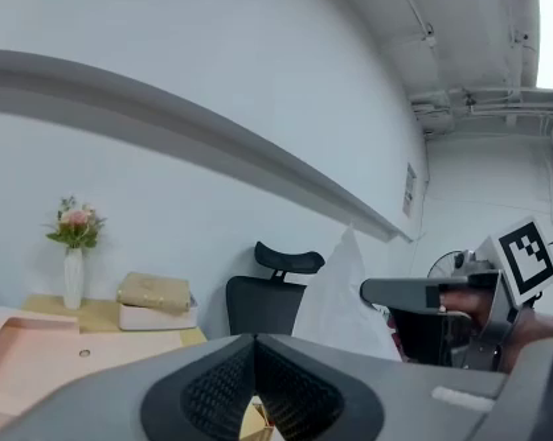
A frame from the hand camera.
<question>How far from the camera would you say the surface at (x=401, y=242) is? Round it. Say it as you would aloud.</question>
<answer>Two hundred fifty-eight centimetres</answer>
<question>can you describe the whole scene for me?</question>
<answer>it's a white-walled room seen through a wide-angle lens, with pipes running along the ceiling. on the left there's a table with a vase of flowers and a couple of stacked box-like items, and a black office chair stands near the middle. on the right, a hand-held gripper with a black and white square marker is by a hanging piece of white material.</answer>
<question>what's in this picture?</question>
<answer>a gripper camera's view of a room with a flower vase on a table, a black office chair, and another hand-held gripper holding something white.</answer>
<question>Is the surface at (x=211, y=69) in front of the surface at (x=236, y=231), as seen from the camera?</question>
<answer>Yes</answer>
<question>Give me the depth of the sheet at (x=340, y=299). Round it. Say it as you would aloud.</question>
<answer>Nineteen centimetres</answer>
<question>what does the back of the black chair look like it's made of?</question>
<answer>probably plastic or mesh</answer>
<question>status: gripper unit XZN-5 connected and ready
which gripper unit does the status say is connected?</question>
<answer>XZN-5</answer>
